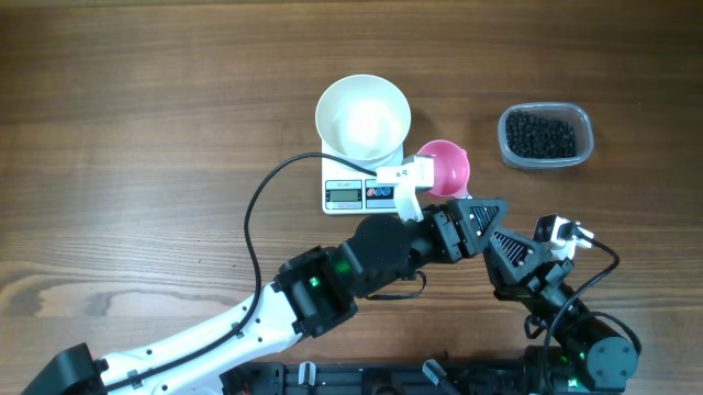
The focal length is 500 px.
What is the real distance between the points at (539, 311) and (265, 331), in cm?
34.7
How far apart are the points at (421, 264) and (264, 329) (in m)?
0.19
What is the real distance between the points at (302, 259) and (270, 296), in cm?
6.0
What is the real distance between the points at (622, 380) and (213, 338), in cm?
43.9
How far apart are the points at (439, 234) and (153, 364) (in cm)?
31.4
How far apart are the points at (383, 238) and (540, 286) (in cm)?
23.4
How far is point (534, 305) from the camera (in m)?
0.62
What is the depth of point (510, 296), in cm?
64.8
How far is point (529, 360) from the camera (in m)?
0.71
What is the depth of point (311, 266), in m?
0.54
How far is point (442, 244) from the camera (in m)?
0.56
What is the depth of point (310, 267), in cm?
53.9
